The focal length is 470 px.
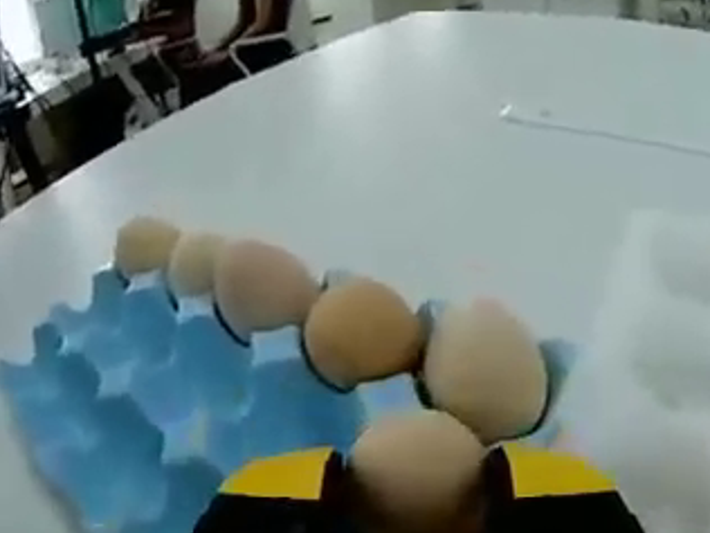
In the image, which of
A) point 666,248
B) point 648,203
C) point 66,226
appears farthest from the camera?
point 66,226

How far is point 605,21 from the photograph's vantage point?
721 millimetres

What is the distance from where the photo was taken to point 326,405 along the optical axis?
0.522 feet

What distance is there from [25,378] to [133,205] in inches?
9.12

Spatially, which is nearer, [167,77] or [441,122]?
[441,122]

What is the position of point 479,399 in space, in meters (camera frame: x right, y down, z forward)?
(0.038, 0.042, 0.142)

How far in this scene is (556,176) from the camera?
31.1 centimetres

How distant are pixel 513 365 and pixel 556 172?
0.721 ft

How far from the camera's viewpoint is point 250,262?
0.614ft

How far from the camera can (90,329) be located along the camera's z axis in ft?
0.68

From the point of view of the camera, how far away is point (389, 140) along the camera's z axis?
15.98 inches

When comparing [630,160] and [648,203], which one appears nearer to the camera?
[648,203]

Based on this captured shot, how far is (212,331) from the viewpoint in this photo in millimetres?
190

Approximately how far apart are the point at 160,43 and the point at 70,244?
1996mm

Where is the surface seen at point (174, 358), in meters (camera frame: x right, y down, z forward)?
(-0.076, 0.039, 0.187)

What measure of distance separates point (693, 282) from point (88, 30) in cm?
191.7

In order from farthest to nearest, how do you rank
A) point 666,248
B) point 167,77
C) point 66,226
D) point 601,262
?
point 167,77 → point 66,226 → point 601,262 → point 666,248

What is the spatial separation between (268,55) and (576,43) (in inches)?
69.17

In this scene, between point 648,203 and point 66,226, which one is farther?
point 66,226

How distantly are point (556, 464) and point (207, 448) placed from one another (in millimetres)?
104

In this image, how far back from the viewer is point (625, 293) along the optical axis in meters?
0.17

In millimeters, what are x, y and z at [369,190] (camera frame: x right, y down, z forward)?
(10, -55, 341)

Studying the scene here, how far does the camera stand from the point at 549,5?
2.16 meters
